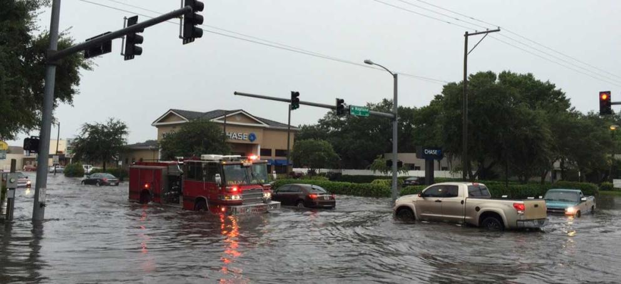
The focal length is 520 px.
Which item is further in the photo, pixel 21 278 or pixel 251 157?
pixel 251 157

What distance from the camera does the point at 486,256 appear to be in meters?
11.4

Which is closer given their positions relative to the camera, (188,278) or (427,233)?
(188,278)

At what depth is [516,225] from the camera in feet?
52.0

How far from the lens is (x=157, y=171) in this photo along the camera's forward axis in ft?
79.0

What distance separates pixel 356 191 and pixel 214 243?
83.0ft

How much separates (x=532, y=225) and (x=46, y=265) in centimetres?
1335

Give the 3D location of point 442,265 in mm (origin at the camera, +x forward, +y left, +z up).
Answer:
(10289, -2603, -2442)

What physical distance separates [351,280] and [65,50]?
38.8ft

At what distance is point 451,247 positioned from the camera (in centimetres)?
1270

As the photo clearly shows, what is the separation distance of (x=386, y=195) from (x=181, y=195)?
58.2ft

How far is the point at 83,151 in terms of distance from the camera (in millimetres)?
73688

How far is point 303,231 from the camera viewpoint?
52.2 ft

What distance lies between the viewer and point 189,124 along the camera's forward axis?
5575cm

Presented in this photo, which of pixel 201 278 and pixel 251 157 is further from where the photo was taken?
pixel 251 157

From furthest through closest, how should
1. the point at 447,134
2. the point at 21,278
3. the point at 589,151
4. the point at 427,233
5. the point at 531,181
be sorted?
the point at 531,181, the point at 589,151, the point at 447,134, the point at 427,233, the point at 21,278

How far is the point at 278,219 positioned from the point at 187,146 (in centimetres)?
3740

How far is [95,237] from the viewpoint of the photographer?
13.9 m

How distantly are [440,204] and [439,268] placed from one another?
7839mm

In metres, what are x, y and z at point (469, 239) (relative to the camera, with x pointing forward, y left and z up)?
(14.20, -4.33, -2.65)

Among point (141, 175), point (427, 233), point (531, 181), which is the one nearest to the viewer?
point (427, 233)

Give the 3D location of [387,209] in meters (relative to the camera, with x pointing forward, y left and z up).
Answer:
(25.62, -3.77, -3.31)

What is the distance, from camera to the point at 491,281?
8789 mm
